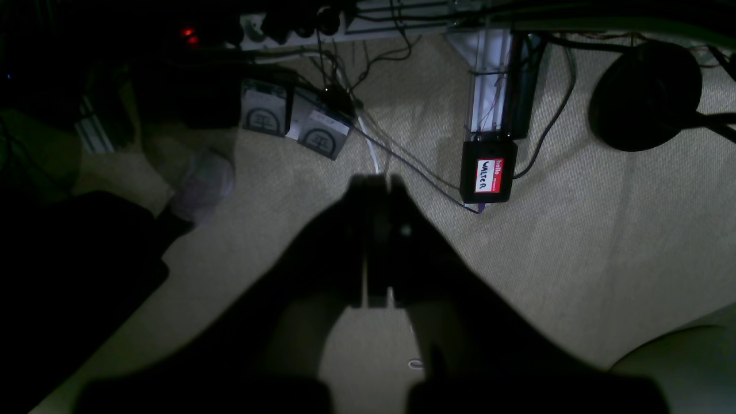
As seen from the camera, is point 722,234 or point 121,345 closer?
point 722,234

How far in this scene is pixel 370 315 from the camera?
0.985m

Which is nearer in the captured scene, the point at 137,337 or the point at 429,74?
the point at 429,74

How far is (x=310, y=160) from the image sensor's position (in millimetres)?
729

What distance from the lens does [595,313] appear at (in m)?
0.908

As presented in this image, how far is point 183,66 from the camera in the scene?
602 millimetres

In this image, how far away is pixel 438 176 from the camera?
2.404 feet

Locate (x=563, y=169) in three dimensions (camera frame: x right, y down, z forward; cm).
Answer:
(43.2, -9.2, 70.6)

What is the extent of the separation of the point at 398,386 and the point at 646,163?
1026mm

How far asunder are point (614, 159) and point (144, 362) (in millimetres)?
1685

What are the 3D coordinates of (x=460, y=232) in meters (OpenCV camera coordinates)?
(0.227, 0.057, 0.810)

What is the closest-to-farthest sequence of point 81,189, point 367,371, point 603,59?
point 603,59, point 81,189, point 367,371

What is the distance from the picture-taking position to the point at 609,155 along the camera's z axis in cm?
68.5

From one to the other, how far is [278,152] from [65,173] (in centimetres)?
56.8

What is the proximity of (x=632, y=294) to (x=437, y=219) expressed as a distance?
0.601 meters

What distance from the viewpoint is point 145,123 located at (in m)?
0.699

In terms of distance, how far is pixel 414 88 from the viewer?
0.642m

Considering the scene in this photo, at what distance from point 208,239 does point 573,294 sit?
1.035 m

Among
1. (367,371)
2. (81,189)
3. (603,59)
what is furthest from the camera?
(367,371)

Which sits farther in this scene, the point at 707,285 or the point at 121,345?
the point at 121,345

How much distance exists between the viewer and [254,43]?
52.4 cm

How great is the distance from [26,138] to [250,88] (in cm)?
61.9

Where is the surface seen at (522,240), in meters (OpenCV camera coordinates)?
(0.387, 0.076, 0.806)
